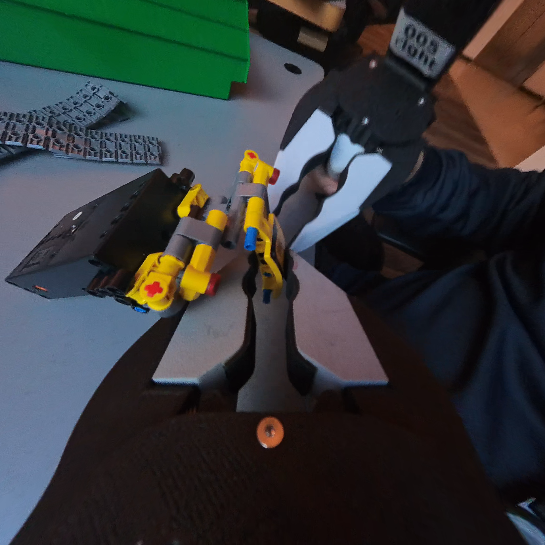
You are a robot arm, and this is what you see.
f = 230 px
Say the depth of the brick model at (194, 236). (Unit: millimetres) 79
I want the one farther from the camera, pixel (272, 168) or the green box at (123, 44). green box at (123, 44)
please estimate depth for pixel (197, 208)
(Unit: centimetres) 9.9
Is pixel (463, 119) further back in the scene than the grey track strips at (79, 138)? Yep
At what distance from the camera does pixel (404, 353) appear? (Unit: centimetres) 7.1
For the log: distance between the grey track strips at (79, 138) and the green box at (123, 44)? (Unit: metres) 0.126
